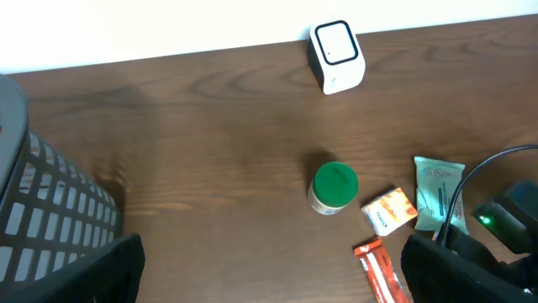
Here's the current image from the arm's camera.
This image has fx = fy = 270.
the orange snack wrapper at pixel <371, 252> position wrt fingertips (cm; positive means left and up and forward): (-16.3, -27.1, 25.5)
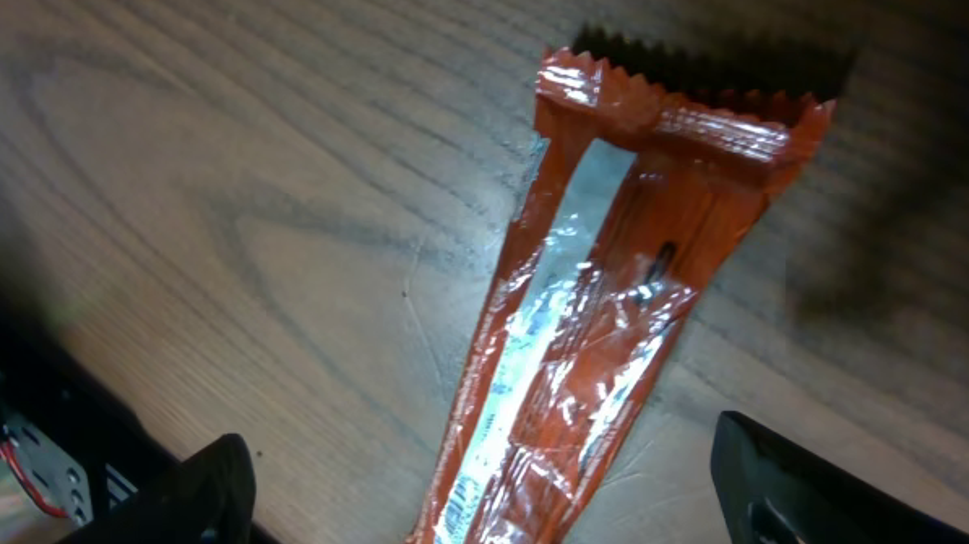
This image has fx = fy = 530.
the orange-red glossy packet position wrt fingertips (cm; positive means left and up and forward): (-3.5, 5.0, 2.1)
